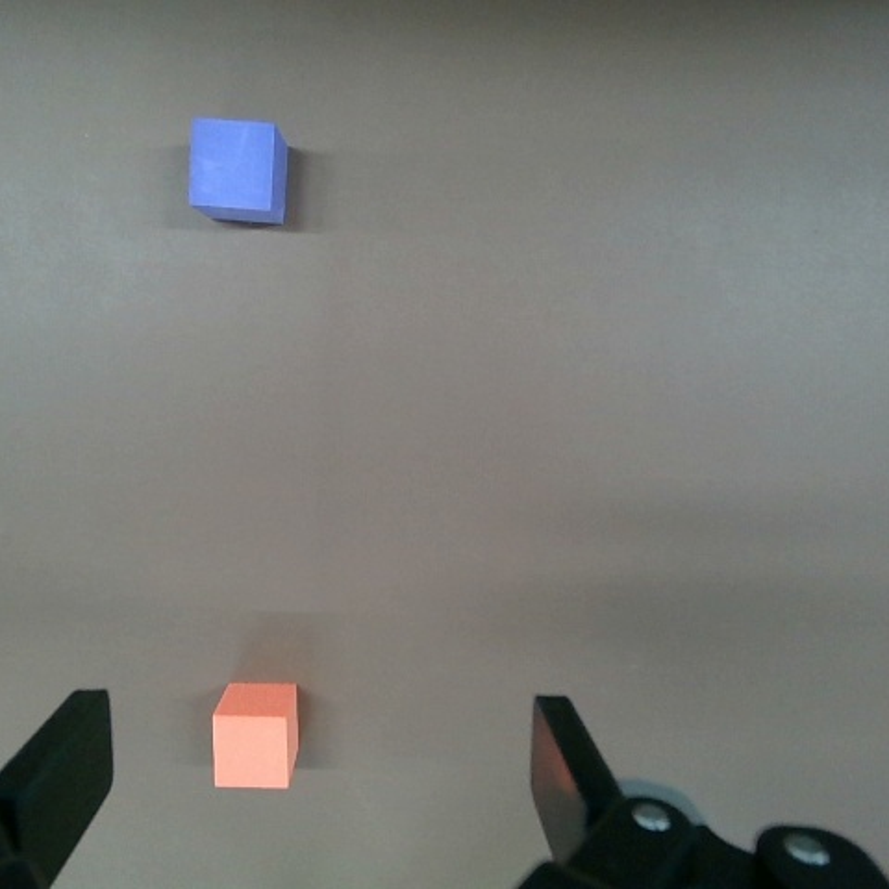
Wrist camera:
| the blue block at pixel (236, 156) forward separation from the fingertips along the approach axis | 0.372 meters. |
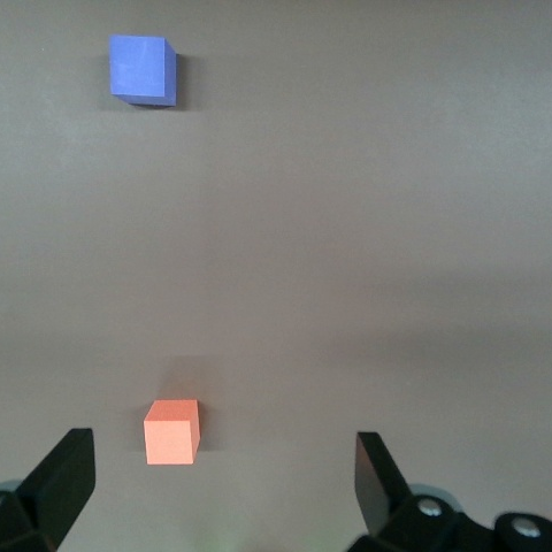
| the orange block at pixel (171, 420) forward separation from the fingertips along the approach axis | 0.398 meters. |
